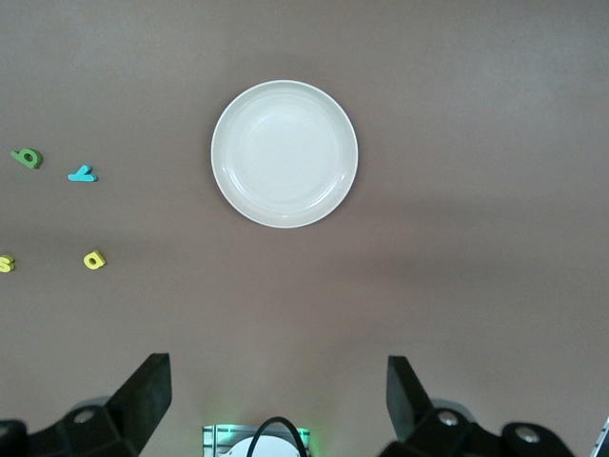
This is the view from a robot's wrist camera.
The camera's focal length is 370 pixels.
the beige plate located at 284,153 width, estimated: 20.0 cm
